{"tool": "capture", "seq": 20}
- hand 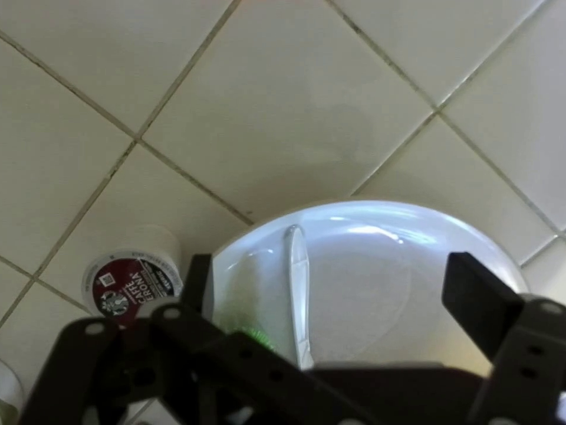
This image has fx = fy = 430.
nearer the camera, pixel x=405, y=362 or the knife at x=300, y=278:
the knife at x=300, y=278
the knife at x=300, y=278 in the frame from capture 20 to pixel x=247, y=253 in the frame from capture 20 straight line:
3.4 centimeters
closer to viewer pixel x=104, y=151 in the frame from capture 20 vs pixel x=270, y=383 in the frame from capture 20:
pixel x=270, y=383 in the frame from capture 20
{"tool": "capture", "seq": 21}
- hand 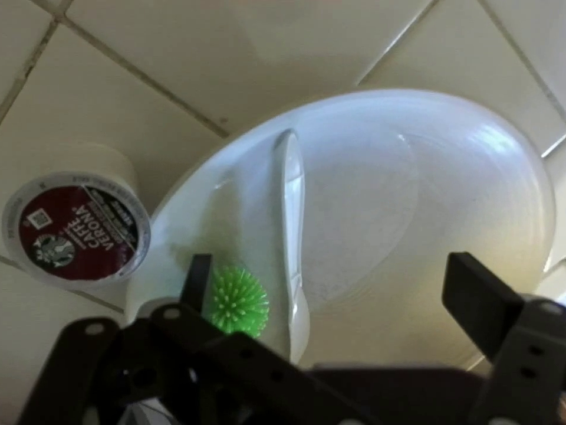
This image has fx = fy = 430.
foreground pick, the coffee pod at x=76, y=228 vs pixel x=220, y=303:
the coffee pod at x=76, y=228
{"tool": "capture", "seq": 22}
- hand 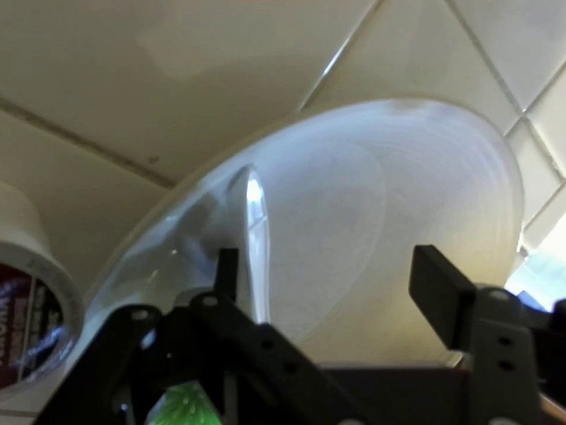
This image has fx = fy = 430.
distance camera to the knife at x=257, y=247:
15.5 centimeters
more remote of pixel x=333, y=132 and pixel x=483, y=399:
pixel x=333, y=132
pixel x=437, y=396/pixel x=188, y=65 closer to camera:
pixel x=437, y=396
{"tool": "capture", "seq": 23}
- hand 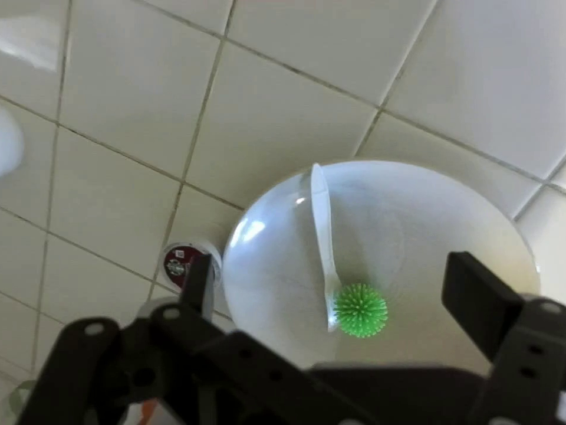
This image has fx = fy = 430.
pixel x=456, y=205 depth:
28.9 centimeters
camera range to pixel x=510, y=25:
25.1 centimeters
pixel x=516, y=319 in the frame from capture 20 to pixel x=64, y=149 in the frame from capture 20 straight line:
21.8 centimeters
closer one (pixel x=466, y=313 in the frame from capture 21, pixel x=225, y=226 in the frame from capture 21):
pixel x=466, y=313 in the frame from capture 21
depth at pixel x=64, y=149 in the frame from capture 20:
22.6 centimeters
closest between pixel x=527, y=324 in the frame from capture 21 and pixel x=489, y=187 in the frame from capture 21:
pixel x=527, y=324 in the frame from capture 21
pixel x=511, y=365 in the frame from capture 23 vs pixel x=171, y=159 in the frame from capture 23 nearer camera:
pixel x=511, y=365 in the frame from capture 23
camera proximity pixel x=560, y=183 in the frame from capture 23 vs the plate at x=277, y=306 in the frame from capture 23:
pixel x=560, y=183 in the frame from capture 23
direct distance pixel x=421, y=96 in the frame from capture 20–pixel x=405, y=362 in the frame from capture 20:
17.0 centimeters
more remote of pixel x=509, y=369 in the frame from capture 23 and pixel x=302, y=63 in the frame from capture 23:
pixel x=302, y=63 in the frame from capture 23
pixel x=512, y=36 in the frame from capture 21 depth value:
20.3 centimeters
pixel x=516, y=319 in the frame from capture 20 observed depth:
12.5 centimeters
